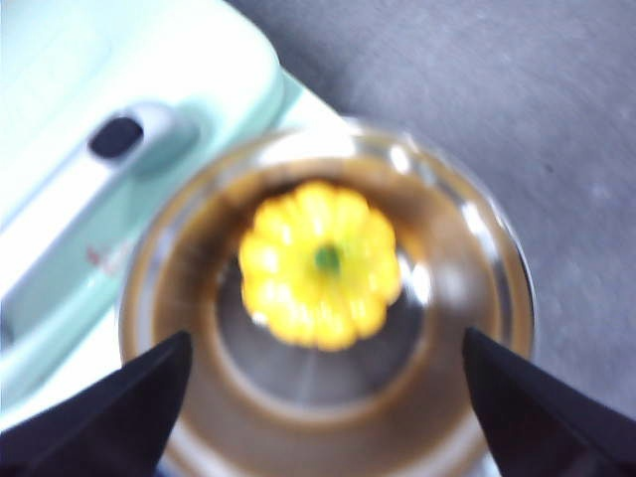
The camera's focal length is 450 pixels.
1. How far away along the pointing direction is the yellow pumpkin located at (321, 262) from the gripper fingertips?
3.1 inches
2. am I lined up on the yellow pumpkin located at (321, 262) to within 0.9 inches
Yes
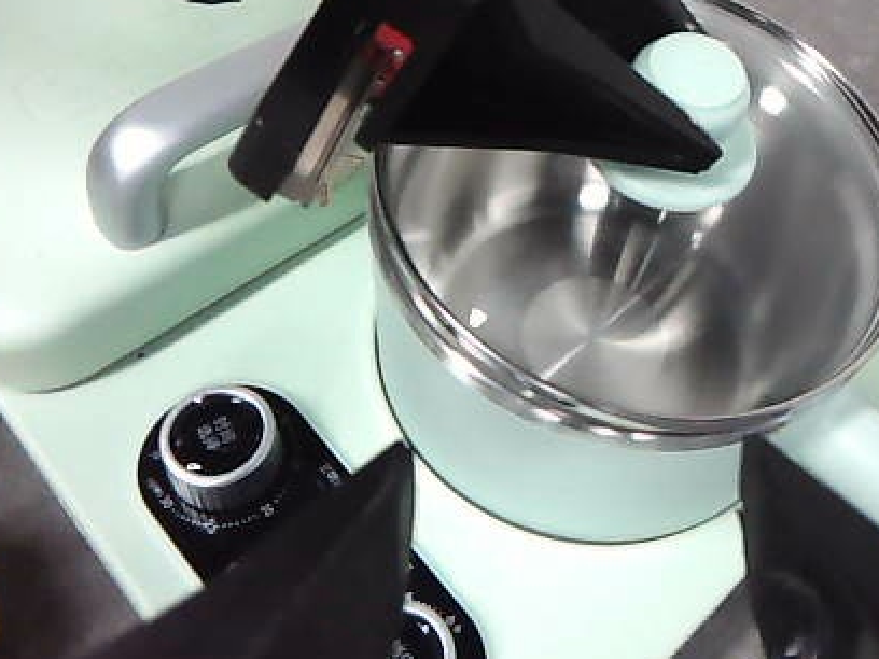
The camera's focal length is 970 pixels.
3. How far away along the pointing direction is the small steamer located at (515, 433) from the gripper fingertips?
4.5 inches
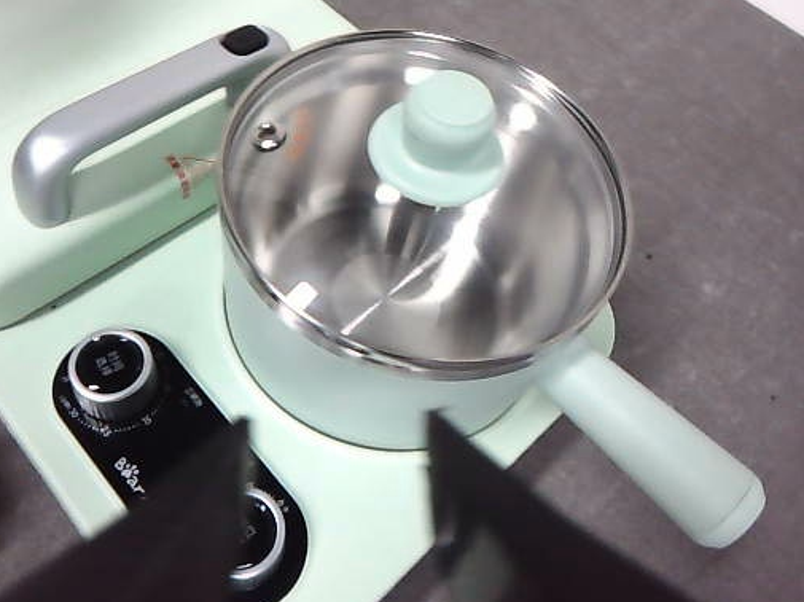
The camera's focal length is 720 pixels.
4. How far away along the pointing direction is the lid located at (427, 196) from the gripper fingertips?
5.2 inches
